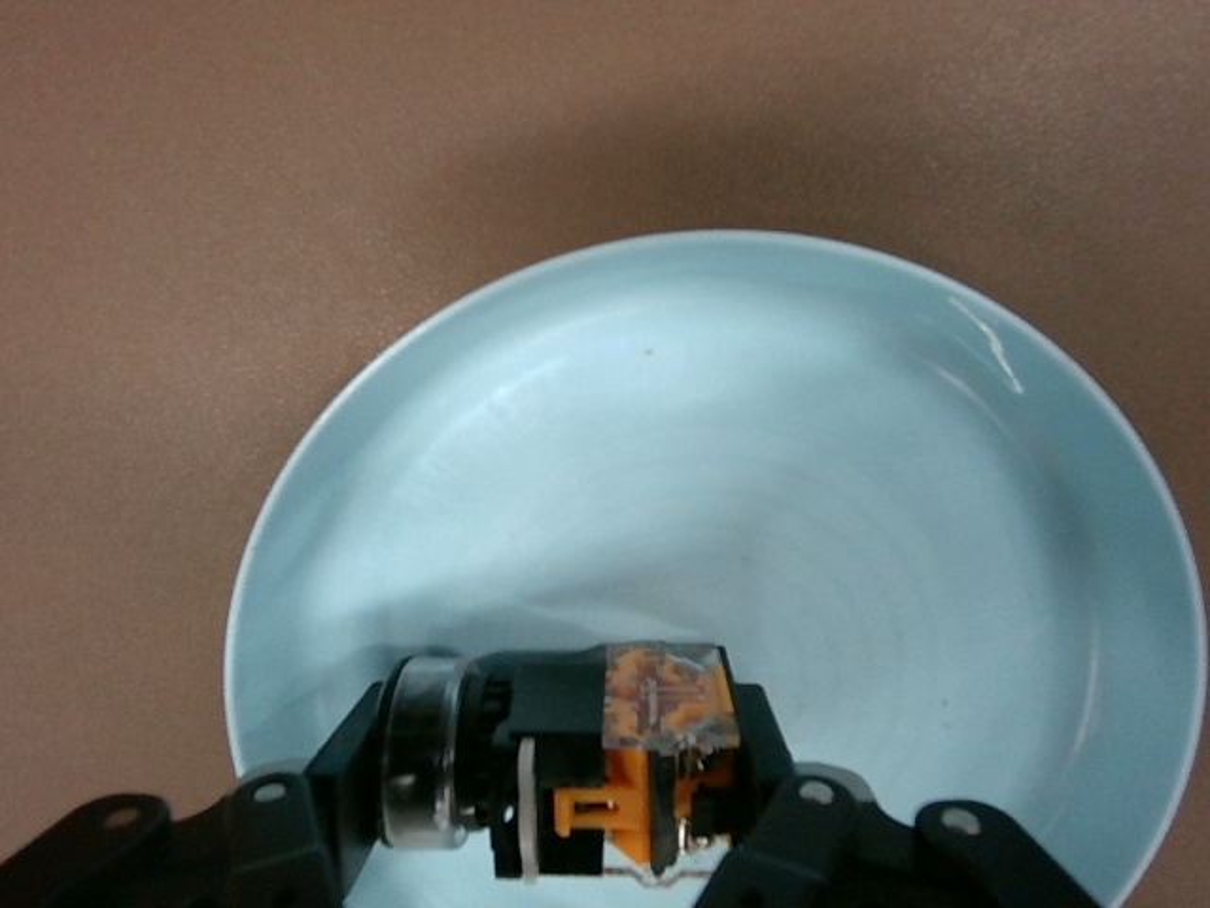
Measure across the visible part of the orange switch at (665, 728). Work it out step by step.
Actual size: about 4.0 cm
Opposite edges: (622, 848), (696, 645)
Size in pixels = sqrt((696 - 622)^2 + (848 - 645)^2) = 216 px
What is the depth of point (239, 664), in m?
0.141
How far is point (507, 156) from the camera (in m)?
0.134
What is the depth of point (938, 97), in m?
0.131
